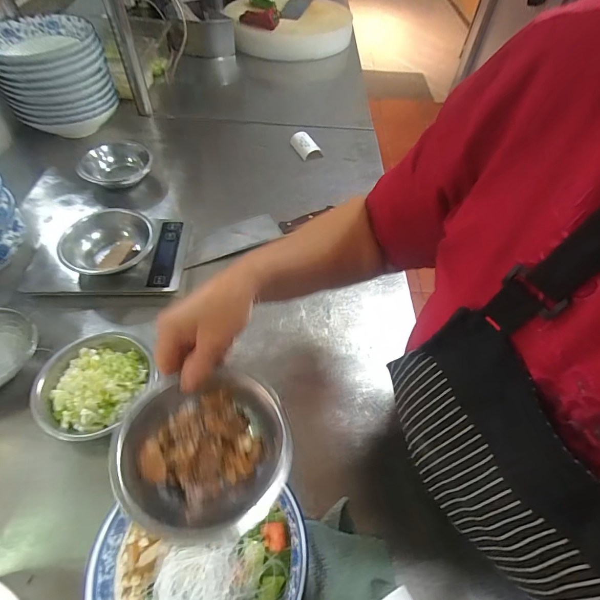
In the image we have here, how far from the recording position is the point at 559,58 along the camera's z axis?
183 millimetres

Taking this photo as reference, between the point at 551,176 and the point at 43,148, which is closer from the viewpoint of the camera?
the point at 551,176

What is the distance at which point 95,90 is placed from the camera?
0.751m

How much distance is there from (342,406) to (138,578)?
0.870 feet

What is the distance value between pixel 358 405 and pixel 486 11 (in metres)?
2.646

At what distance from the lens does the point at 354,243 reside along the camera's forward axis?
378mm

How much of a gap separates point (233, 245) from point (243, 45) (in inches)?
33.97

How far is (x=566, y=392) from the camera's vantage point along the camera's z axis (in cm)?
18.7

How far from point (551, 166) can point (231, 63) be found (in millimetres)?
1205

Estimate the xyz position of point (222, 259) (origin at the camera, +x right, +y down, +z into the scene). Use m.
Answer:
(-0.126, -0.067, 0.594)

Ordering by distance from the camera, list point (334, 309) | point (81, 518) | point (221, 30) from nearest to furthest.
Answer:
point (81, 518) → point (334, 309) → point (221, 30)

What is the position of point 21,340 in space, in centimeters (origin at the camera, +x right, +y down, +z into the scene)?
(-37.4, 5.4, 48.6)

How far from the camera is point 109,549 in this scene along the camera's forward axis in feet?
0.989

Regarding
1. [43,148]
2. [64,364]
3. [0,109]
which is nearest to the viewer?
[64,364]

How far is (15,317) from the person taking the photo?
0.486m

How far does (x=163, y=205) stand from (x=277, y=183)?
9.08 inches

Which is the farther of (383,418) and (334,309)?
(334,309)

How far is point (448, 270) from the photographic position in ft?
0.826

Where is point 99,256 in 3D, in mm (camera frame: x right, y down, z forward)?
(-306, -67, 551)

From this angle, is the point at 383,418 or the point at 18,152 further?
the point at 18,152

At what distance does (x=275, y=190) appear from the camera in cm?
73.5

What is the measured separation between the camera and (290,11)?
119.5 centimetres

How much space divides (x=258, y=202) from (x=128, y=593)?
60.0 cm
